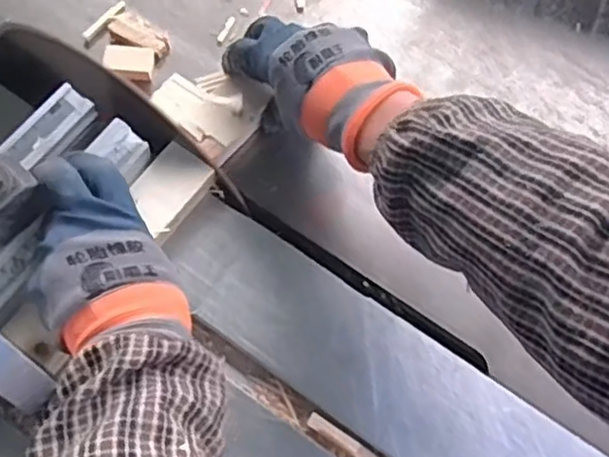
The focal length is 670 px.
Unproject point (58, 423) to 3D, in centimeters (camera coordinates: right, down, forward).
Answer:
(-11.6, 9.2, 31.6)

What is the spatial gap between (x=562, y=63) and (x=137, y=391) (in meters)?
0.458

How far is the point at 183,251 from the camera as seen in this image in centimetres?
49.1

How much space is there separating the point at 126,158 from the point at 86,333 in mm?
139

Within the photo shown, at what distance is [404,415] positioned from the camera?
46.2 centimetres

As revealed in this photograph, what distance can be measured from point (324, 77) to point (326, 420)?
23.2 centimetres

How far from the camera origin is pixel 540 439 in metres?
0.466

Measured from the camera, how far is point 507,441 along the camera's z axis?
46.3 centimetres

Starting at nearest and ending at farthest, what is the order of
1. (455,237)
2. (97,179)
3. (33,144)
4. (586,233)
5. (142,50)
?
(586,233), (455,237), (97,179), (33,144), (142,50)

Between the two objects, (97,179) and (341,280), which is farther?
(341,280)

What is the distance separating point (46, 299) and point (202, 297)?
12.1 cm

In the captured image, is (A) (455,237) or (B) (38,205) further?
(B) (38,205)

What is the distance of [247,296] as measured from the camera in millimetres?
485

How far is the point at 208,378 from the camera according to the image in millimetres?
361

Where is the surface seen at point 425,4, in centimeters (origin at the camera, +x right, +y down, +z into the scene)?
(10.9, -20.4, 60.3)

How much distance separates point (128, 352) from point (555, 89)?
16.77 inches

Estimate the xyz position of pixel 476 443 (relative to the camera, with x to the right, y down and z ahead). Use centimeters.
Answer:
(11.5, 14.4, 46.0)

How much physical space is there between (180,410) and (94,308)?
0.088 meters

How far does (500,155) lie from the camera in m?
0.344

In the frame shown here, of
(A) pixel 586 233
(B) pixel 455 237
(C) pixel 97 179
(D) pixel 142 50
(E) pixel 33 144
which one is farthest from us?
(D) pixel 142 50

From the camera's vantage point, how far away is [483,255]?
0.336 meters

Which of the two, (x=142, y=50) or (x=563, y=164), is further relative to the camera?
(x=142, y=50)

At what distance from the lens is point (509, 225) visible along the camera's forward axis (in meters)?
0.328
